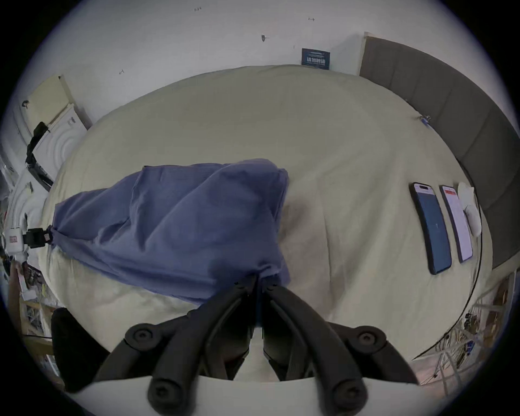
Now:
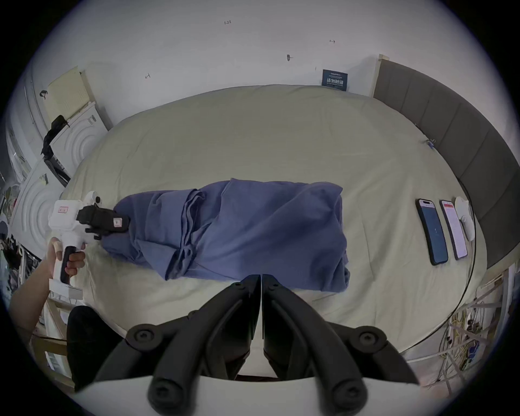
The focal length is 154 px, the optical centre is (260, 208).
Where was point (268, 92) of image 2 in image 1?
[238, 73]
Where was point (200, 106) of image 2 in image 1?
[166, 95]
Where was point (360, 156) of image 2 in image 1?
[331, 128]
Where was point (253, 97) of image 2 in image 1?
[220, 79]
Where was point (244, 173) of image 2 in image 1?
[179, 160]
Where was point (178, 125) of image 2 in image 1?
[139, 118]
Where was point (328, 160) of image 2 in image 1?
[285, 135]
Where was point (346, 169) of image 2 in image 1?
[308, 144]
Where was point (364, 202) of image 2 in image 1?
[331, 186]
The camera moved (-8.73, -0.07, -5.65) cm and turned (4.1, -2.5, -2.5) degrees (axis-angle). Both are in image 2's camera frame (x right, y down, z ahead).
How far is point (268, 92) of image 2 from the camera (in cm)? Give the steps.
Same point in image 1: (238, 73)
Lens distortion: too large to triangulate
Estimated depth ~ 60.1 cm
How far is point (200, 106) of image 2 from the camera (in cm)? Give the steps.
Same point in image 1: (166, 95)
Lens distortion: too large to triangulate
Estimated depth ~ 56.8 cm
